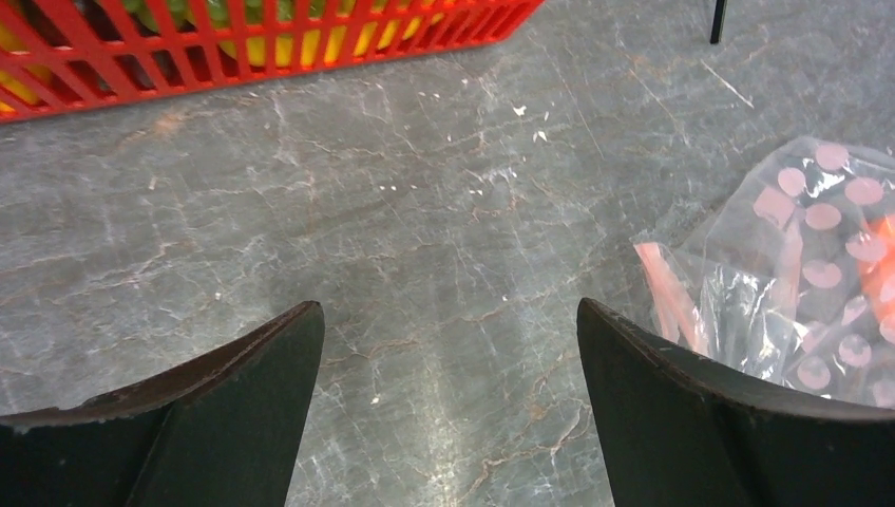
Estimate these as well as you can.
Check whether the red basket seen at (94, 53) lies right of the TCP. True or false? False
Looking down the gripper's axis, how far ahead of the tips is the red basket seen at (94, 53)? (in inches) About 4.4 inches
